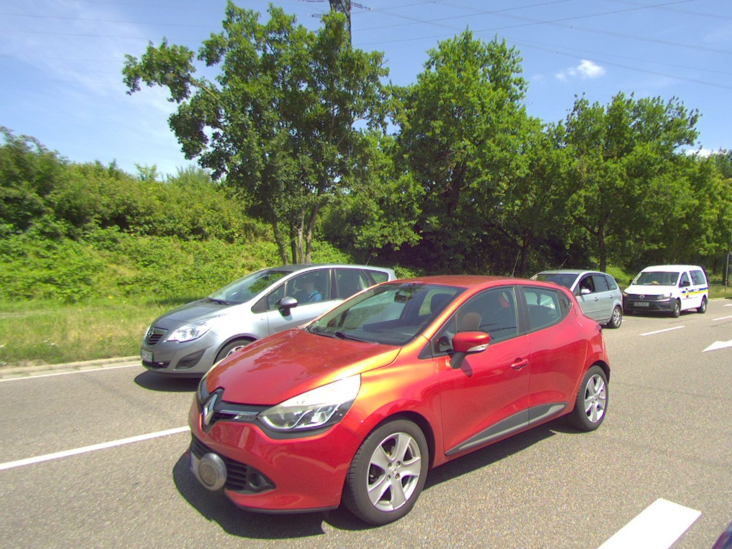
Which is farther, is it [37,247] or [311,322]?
[37,247]

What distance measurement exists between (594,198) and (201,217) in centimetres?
1868

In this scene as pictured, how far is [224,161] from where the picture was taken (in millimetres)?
11461

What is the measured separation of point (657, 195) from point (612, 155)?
10.3 ft

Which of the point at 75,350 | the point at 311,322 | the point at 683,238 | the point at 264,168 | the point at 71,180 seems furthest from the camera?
the point at 683,238

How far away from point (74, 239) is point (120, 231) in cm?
240

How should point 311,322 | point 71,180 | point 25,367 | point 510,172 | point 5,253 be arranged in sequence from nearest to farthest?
point 311,322 → point 25,367 → point 5,253 → point 71,180 → point 510,172

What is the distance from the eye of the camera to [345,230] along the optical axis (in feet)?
92.2

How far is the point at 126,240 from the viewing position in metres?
19.3

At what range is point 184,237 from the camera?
72.5 ft

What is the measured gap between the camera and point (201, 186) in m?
23.1

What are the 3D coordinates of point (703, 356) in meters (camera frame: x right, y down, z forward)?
(6.02, 1.40, 8.15)

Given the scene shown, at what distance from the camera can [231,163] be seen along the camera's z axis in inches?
451

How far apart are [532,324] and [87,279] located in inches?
603

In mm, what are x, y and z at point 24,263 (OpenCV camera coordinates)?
(-11073, -349, 15757)

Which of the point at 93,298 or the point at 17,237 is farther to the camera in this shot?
the point at 17,237

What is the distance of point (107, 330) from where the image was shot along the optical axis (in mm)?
8802

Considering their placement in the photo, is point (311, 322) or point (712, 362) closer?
point (311, 322)

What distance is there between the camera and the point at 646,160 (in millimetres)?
22453

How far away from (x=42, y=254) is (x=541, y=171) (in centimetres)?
2330

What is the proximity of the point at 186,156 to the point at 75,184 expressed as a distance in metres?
8.99

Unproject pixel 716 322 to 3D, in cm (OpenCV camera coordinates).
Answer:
(1052, 138, 1370)

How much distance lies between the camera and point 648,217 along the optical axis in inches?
908
